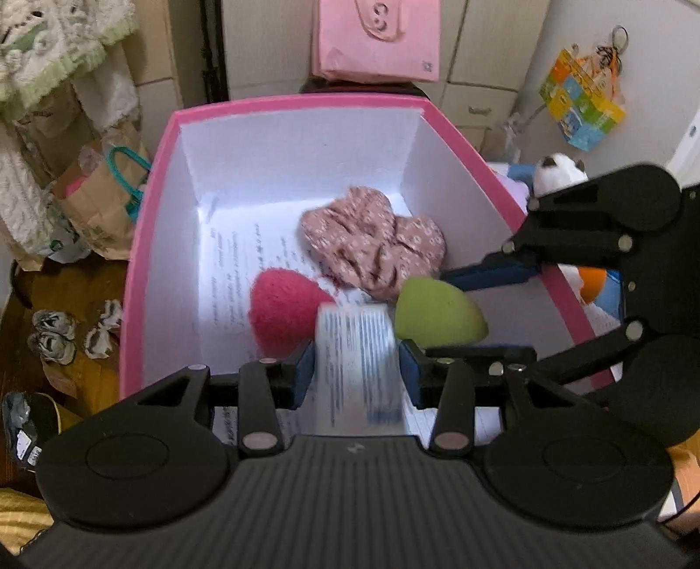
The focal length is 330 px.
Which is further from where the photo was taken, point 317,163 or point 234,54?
point 234,54

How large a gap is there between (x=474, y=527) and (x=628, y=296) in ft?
0.365

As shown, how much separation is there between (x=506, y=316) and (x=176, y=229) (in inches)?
8.70

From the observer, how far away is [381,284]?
0.755ft

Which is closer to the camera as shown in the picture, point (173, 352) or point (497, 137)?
point (173, 352)

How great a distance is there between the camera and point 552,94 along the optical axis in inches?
29.99

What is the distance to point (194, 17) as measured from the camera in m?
0.715

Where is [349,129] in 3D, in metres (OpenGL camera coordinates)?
(-0.003, 0.114, -0.247)

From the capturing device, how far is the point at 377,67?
0.692m

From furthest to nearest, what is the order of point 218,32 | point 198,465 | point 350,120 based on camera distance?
point 218,32, point 350,120, point 198,465

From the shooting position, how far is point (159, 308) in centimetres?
14.1

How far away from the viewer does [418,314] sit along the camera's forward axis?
16.3cm

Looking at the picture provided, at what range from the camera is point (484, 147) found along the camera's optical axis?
3.915ft

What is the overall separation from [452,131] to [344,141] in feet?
0.291

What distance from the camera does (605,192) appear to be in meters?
0.118

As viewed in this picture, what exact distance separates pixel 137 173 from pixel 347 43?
2.179 ft

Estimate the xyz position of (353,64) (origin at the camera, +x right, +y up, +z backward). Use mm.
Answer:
(0, 495, -678)

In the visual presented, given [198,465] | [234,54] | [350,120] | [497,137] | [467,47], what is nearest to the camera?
[198,465]

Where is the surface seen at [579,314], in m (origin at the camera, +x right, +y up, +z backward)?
(0.116, -0.022, -0.136)

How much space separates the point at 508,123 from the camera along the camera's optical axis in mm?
1072

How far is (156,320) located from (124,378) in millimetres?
46

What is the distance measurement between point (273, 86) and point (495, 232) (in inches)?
33.31

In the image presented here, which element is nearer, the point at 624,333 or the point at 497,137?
the point at 624,333
